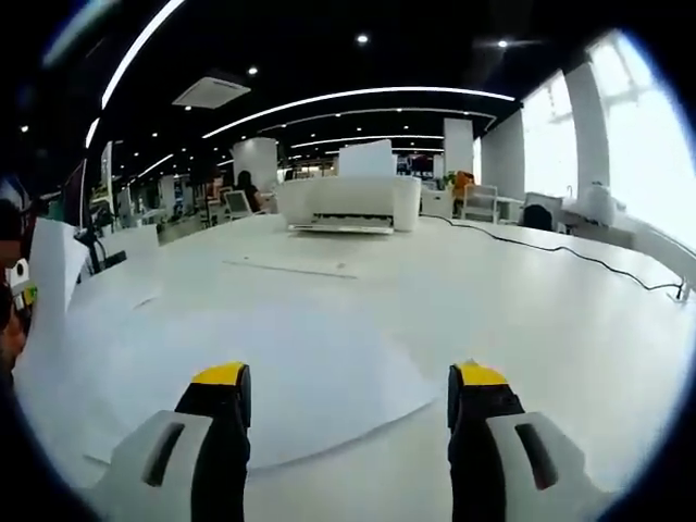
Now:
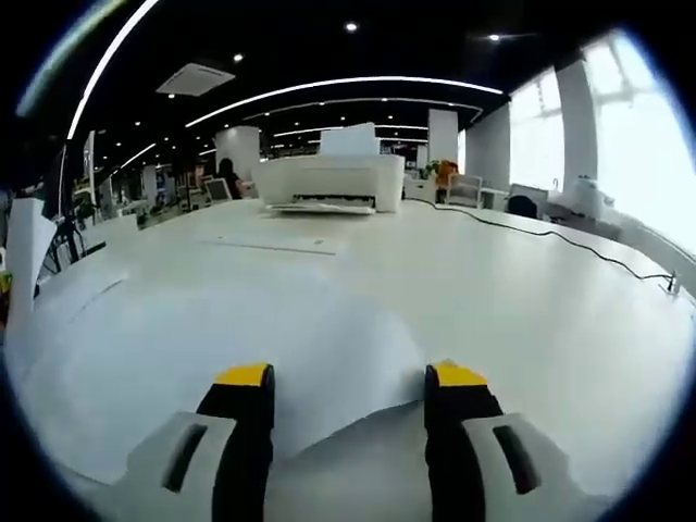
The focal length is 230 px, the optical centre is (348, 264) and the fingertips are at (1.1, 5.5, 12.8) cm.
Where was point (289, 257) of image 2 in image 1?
[312, 280]
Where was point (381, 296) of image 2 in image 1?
[398, 319]
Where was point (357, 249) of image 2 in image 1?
[376, 271]
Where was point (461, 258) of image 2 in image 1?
[474, 280]
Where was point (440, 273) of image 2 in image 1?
[454, 296]
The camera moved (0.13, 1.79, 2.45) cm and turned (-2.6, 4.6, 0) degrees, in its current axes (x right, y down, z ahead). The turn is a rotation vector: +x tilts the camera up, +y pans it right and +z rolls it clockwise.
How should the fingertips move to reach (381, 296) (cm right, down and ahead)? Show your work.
Match in image 1: (398, 319)
Lens distortion: too large to triangulate
Depth by eye ≈ 20.2 cm
Right of the camera = (x - centre x) * depth / focal length = (381 - 348) * 20.2 / 230 = 2.9 cm
Down from the camera = (y - centre y) * depth / focal length = (296 - 264) * 20.2 / 230 = 2.8 cm
Offset = (right, down, depth) - fingertips = (2.9, 2.8, 20.2) - (1.1, 5.5, 12.8) = (1.8, -2.7, 7.4) cm
Would closing now pinch that exact spot? no
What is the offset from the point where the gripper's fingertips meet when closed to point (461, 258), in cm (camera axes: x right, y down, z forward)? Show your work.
Match in image 1: (474, 280)
Lens distortion: too large to triangulate
Depth by eye ≈ 28.6 cm
Right of the camera ≈ 15.4 cm
Down from the camera ≈ -0.9 cm
Offset = (right, down, depth) - fingertips = (15.4, -0.9, 28.6) - (1.1, 5.5, 12.8) = (14.3, -6.4, 15.8) cm
Would closing now pinch that exact spot? no
